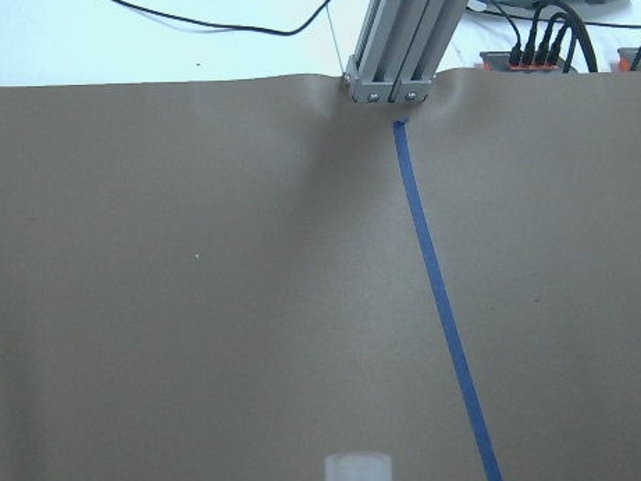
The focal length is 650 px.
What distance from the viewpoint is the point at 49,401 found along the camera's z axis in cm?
38.6

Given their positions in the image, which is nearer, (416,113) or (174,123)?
(174,123)

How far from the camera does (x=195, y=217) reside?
46.2 centimetres

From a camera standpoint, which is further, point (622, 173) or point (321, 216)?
point (622, 173)

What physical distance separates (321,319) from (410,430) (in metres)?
0.094

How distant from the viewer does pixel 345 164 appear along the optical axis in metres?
0.506

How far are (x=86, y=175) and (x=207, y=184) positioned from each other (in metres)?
0.085

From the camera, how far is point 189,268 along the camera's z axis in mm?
443

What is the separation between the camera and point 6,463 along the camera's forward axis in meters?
0.365

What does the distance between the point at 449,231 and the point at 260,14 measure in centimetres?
36.4

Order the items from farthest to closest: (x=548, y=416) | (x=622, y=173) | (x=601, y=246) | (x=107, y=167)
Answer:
(x=622, y=173) > (x=601, y=246) > (x=107, y=167) > (x=548, y=416)

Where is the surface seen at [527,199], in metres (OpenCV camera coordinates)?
(0.166, -0.033, 0.520)

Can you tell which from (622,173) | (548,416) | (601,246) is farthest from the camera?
(622,173)

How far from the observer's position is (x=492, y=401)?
1.425 feet

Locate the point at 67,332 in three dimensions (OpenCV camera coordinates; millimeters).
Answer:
(-161, 59, 407)

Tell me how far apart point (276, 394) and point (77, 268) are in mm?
157

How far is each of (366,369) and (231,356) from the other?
0.090 meters

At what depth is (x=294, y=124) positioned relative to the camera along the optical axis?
0.515m

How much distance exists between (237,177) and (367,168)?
0.102m

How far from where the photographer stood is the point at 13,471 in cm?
36.4

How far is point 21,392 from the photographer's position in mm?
386

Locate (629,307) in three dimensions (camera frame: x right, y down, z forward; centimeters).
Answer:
(23.4, 5.1, 48.8)

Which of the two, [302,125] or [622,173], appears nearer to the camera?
[302,125]
